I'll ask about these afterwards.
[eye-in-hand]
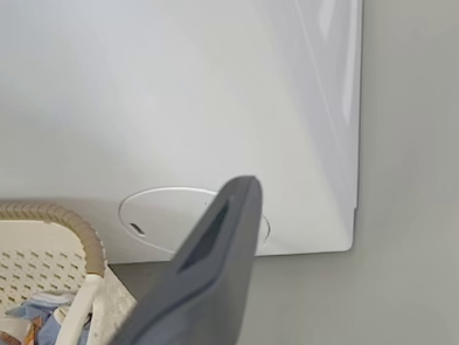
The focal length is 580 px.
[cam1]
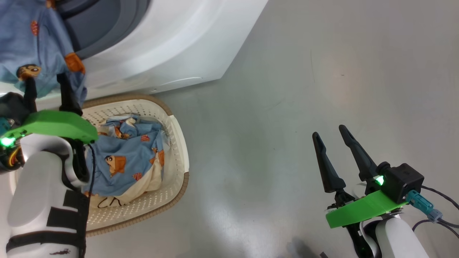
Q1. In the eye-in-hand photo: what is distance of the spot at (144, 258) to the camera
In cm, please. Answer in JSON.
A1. {"result_cm": 49.2}

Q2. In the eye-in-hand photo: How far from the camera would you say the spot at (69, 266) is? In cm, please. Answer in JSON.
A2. {"result_cm": 45.8}

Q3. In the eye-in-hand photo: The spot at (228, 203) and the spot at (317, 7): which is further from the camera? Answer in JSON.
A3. {"result": "spot at (317, 7)"}

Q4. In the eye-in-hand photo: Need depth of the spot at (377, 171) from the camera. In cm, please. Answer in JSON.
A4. {"result_cm": 48.7}

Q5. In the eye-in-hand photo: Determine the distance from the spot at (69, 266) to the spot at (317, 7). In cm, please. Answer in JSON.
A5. {"result_cm": 26.0}

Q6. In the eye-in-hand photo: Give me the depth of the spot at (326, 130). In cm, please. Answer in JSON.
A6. {"result_cm": 35.1}

